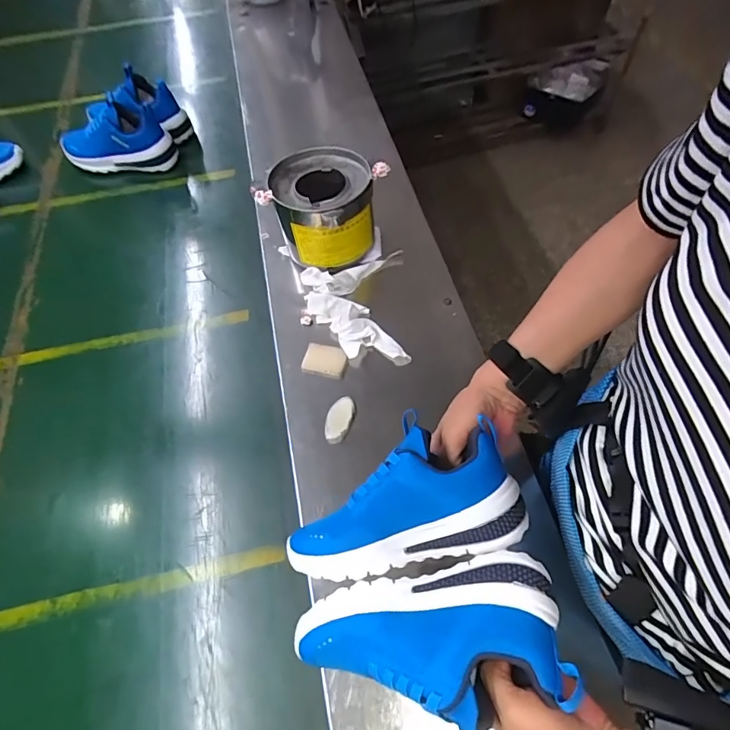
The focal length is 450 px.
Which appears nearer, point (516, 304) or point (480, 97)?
point (516, 304)

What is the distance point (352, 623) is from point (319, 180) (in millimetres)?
564

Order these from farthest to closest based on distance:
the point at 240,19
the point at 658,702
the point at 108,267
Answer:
the point at 240,19 > the point at 108,267 > the point at 658,702

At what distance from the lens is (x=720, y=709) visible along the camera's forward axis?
0.27 m

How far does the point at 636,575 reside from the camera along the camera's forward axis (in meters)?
0.32

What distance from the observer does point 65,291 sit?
0.69 metres

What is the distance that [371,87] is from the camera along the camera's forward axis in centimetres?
153.5

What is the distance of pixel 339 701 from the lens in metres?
0.39

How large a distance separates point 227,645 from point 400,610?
0.22 metres

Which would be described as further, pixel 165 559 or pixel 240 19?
pixel 240 19

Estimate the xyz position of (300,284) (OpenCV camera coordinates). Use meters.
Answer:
(-0.092, -0.116, 0.668)

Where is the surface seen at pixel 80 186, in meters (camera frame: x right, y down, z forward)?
(-0.535, -0.335, 0.901)

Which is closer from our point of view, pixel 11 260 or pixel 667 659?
pixel 667 659

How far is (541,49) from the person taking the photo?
166.2 centimetres

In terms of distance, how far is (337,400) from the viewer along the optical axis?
1.832 ft

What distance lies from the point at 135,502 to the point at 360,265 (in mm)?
424

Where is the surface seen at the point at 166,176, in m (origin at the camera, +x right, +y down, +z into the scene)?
(-0.367, -0.349, 0.878)

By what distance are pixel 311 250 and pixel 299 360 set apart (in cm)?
15.5

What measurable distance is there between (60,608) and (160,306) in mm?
411

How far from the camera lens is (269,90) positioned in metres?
1.21

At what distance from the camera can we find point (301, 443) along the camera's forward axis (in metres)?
0.54

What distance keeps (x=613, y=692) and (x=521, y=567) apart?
9.70 inches

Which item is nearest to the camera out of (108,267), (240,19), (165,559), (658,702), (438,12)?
(658,702)
